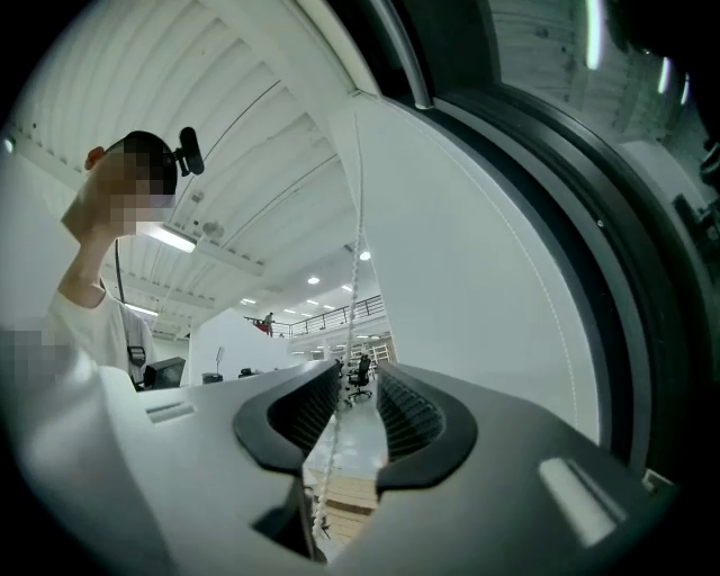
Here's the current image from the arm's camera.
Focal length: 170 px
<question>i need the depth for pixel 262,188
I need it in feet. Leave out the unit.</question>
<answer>4.3</answer>
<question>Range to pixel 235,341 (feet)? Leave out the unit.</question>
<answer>12.6</answer>
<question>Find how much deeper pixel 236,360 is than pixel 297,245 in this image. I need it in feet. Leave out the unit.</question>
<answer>5.3</answer>
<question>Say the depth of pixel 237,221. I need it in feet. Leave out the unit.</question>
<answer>5.0</answer>
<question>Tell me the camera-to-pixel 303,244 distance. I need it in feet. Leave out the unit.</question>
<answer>6.7</answer>
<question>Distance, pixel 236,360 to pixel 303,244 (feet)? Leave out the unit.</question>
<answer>13.0</answer>
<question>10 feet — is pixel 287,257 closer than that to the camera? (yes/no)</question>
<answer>yes</answer>
